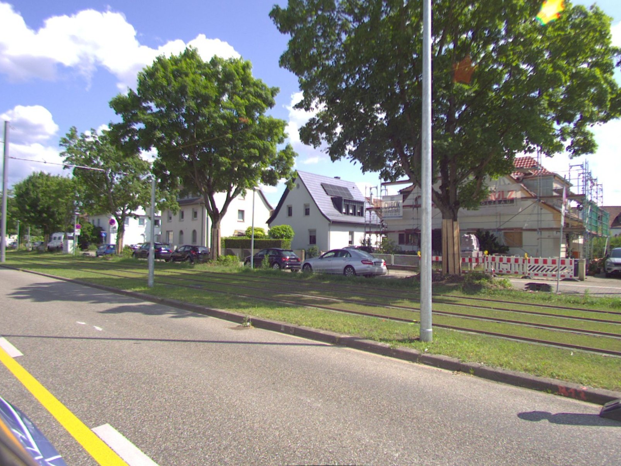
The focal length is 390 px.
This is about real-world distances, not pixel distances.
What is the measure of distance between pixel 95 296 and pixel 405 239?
81.2 feet

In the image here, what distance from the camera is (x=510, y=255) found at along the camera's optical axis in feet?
72.5

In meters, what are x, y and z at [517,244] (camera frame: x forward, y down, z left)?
(25.90, 0.75, -14.26)

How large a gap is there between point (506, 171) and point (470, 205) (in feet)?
14.8

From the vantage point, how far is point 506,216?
1030 inches

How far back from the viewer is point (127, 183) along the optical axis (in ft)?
115

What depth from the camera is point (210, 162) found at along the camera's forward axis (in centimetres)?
2770

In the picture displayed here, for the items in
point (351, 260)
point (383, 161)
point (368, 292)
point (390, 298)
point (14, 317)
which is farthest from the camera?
point (351, 260)

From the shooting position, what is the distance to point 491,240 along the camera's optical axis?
83.3 feet

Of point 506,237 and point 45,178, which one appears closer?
point 506,237

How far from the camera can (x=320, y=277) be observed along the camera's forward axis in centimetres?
1729

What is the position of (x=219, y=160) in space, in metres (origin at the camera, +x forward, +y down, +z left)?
(25.93, -4.65, 5.95)

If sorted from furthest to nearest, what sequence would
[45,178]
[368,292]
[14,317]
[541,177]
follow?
[45,178], [541,177], [368,292], [14,317]

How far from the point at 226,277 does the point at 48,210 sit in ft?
157

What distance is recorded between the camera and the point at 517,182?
25.8m

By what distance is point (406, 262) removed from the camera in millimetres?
28977

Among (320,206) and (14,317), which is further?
(320,206)

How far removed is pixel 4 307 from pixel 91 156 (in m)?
28.2

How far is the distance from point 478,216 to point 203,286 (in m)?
21.2

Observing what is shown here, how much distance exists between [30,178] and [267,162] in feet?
157

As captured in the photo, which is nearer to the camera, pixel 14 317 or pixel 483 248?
pixel 14 317

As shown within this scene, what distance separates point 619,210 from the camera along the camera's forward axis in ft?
242

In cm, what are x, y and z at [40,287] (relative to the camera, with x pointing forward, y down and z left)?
(1363, 179, 913)
